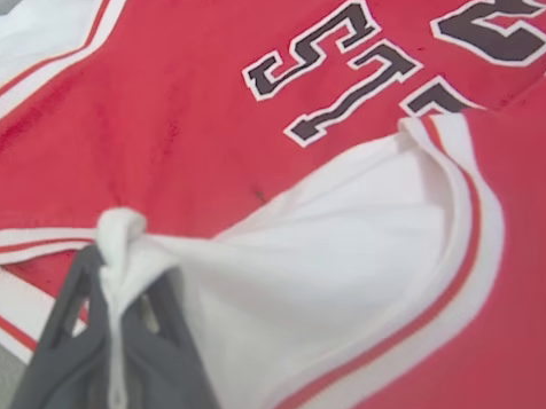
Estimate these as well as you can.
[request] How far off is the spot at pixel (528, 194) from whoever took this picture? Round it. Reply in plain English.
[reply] From where the picture was taken, the spot at pixel (528, 194) is about 0.20 m away.
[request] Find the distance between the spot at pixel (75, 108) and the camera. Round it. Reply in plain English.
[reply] The z-distance from the camera to the spot at pixel (75, 108) is 0.24 m.
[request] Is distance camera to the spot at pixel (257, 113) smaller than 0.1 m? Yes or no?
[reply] No
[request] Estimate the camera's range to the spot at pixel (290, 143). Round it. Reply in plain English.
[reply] The spot at pixel (290, 143) is at a depth of 0.23 m.
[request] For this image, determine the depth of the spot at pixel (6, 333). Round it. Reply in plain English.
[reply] The spot at pixel (6, 333) appears at a camera distance of 0.18 m.
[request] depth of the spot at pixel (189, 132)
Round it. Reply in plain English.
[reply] The depth of the spot at pixel (189, 132) is 0.24 m.
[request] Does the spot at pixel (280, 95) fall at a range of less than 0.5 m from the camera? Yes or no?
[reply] Yes
